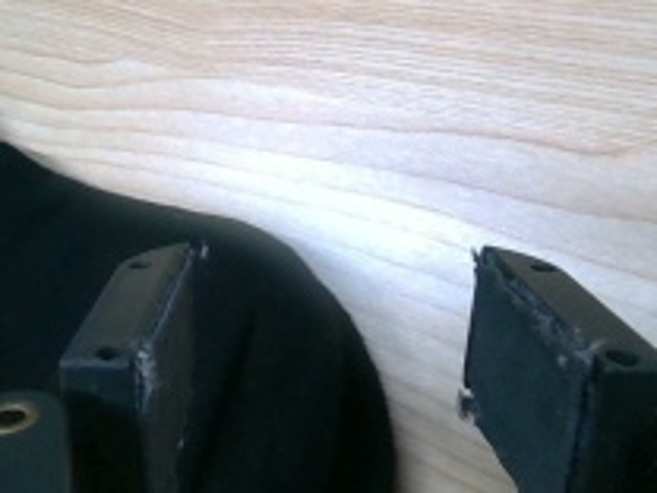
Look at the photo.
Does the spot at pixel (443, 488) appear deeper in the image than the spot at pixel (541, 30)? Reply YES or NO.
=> NO
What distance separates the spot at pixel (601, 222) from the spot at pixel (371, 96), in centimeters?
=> 6.8 centimeters
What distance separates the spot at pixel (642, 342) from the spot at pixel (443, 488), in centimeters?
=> 7.6 centimeters
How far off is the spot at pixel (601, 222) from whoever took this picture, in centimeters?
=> 15.7 centimeters
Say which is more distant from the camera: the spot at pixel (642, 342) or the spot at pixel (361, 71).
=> the spot at pixel (361, 71)
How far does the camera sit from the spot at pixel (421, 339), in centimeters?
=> 15.5 centimeters
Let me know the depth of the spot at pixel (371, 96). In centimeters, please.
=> 18.9 centimeters
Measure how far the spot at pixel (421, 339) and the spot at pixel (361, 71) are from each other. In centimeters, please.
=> 8.0 centimeters
